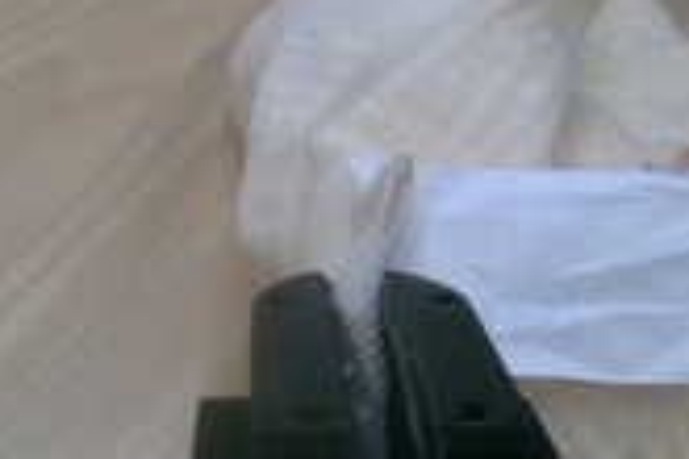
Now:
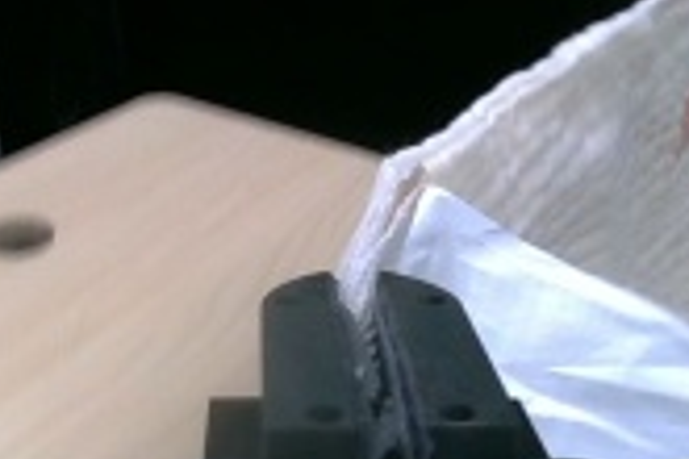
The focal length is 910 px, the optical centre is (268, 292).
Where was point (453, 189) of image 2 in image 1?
moved
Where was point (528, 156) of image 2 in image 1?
moved
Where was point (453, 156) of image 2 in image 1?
moved
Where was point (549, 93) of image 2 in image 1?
moved
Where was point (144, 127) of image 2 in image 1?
out of view
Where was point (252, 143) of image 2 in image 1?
out of view
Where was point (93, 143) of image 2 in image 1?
out of view
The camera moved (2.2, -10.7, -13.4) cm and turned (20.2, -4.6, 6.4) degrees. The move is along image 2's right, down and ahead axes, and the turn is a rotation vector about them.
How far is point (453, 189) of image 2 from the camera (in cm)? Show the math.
Match in image 1: it moved, so can't triangulate
Depth ≈ 16.0 cm
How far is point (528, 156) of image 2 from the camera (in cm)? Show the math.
Match in image 1: it moved, so can't triangulate
Depth ≈ 17.6 cm
